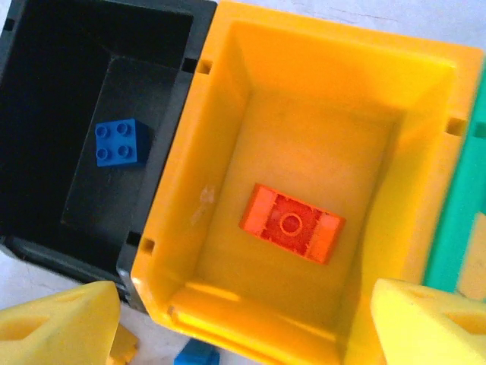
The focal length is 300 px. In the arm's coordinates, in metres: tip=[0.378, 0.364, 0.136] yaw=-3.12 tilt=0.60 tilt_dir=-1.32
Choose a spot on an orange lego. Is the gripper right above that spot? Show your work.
Orange lego: at (306, 230)
Spot straight below the gripper: (269, 255)
Offset right in the image: about 0.024 m
Offset up in the image: about 0.017 m
Image right, in the arm's axes = (cos(yaw), sin(yaw)) = (cos(-3.12), sin(-3.12)) = (-1.000, -0.022)
Image up, in the arm's axes = (-sin(yaw), cos(yaw)) = (0.022, -1.000)
Move = offset right * image right + offset up * image up = 0.024 * (-1.000, -0.022) + 0.017 * (0.022, -1.000) = (-0.024, -0.018) m
Target = tip + move = (0.378, 0.364) + (-0.024, -0.018) = (0.354, 0.346) m
Length of the move = sqrt((-0.024)^2 + (-0.018)^2) = 0.030 m
Lined up (within 0.02 m)? 0.030 >= 0.02, so no
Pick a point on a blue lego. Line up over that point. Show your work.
Blue lego: at (122, 140)
Spot straight below the gripper: (269, 255)
Offset right in the image: about -0.101 m
Offset up in the image: about 0.081 m
Image right, in the arm's axes = (cos(yaw), sin(yaw)) = (cos(-3.12), sin(-3.12)) = (-1.000, -0.022)
Image up, in the arm's axes = (-sin(yaw), cos(yaw)) = (0.022, -1.000)
Move = offset right * image right + offset up * image up = -0.101 * (-1.000, -0.022) + 0.081 * (0.022, -1.000) = (0.103, -0.079) m
Target = tip + move = (0.378, 0.364) + (0.103, -0.079) = (0.481, 0.285) m
Length of the move = sqrt(0.103^2 + (-0.079)^2) = 0.130 m
Lined up to begin with (within 0.02 m)? 0.130 >= 0.02, so no
